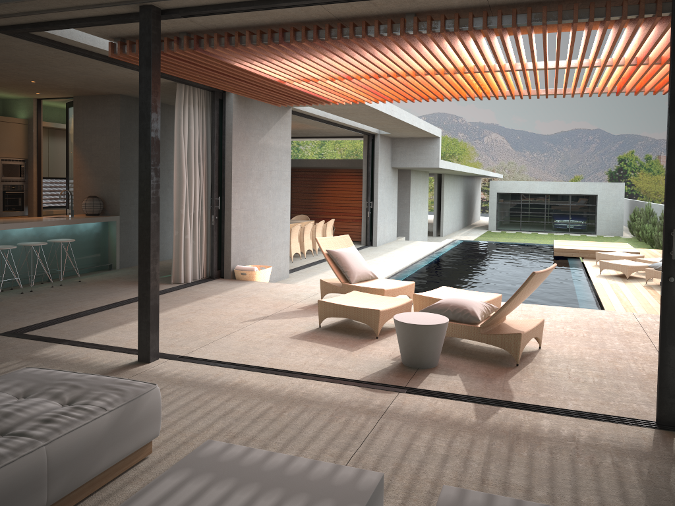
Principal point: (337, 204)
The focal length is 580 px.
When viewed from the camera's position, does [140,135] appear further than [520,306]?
No

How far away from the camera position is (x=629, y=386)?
14.9 ft

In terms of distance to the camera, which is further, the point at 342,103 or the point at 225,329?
the point at 342,103

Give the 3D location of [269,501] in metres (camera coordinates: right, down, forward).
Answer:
(-0.27, 1.19, 2.33)

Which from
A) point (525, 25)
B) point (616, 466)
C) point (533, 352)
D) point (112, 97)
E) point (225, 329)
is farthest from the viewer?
point (112, 97)

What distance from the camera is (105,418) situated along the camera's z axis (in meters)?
2.82

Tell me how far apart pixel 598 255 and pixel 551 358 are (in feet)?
31.5

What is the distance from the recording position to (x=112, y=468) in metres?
2.93

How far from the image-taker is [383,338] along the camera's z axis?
5801mm

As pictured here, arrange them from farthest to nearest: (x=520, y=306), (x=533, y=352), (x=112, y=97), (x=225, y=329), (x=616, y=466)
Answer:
(x=112, y=97), (x=520, y=306), (x=225, y=329), (x=533, y=352), (x=616, y=466)

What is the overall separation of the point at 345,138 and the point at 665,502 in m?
16.5

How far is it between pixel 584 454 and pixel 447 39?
129 inches

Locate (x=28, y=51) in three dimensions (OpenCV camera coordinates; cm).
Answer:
(-349, -173, 656)

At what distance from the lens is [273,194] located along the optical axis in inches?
413

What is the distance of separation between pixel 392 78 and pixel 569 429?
15.1 ft

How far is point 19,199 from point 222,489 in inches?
378

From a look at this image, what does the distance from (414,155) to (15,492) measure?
16194mm

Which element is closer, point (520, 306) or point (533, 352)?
point (533, 352)

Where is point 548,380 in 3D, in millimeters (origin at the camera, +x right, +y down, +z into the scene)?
(1686, 1408, 4648)

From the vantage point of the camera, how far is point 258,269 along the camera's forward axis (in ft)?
31.8

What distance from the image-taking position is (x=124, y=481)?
9.65ft

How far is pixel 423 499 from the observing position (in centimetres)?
282

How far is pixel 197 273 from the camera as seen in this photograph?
8.88 meters
